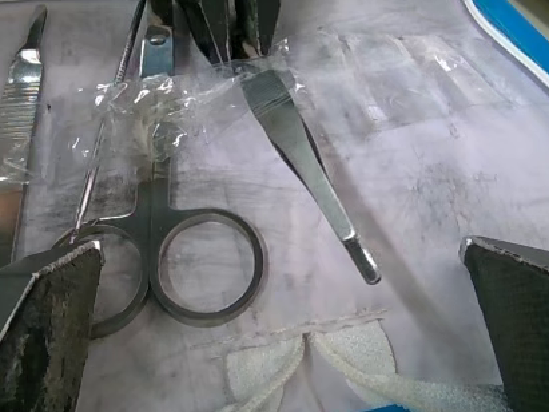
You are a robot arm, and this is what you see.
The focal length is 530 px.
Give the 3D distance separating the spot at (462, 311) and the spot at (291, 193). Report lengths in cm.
I get 4.3 cm.
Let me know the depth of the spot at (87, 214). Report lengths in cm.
Roughly 11.3 cm from the viewpoint.
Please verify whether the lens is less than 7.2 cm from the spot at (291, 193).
no
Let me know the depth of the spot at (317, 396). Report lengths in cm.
Maybe 8.8 cm.
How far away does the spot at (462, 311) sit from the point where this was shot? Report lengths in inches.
Close to 3.9 in.
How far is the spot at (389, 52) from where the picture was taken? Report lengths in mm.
It's 156 mm away.
